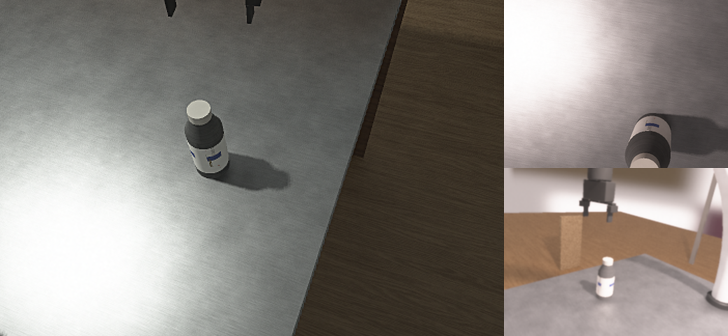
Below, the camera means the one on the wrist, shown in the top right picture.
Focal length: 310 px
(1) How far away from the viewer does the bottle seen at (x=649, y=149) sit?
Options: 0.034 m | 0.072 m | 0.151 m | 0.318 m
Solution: 0.318 m
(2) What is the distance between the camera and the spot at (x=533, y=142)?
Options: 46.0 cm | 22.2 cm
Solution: 46.0 cm
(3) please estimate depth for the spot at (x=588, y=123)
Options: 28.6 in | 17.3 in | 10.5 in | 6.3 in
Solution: 17.3 in
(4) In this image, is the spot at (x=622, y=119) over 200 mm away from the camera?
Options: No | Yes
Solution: Yes
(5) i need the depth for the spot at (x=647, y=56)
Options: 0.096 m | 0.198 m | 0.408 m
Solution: 0.408 m
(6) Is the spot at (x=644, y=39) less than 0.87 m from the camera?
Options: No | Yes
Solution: Yes
